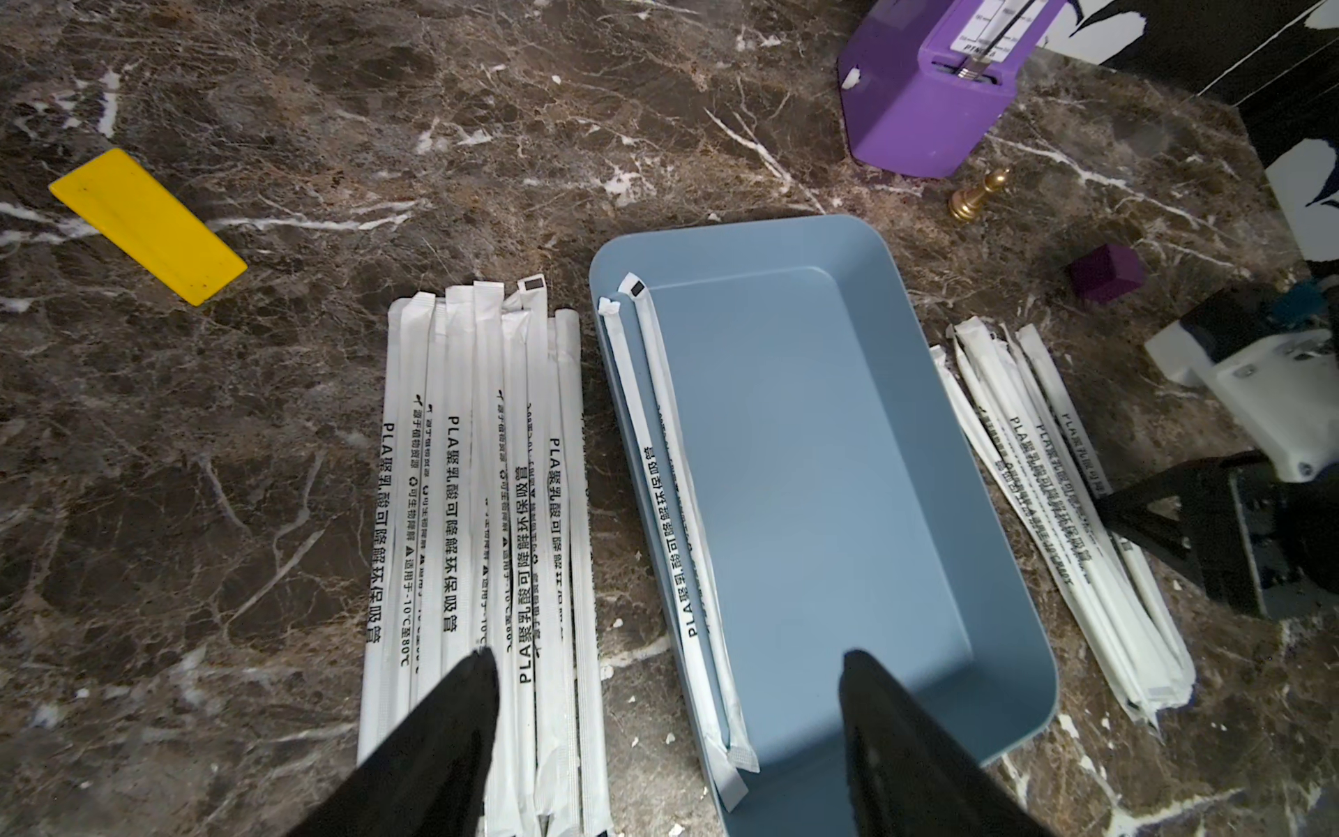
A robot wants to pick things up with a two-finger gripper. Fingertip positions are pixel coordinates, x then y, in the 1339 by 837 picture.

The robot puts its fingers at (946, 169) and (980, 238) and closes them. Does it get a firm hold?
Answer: No

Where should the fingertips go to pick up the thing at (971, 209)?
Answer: [[944, 189], [990, 216]]

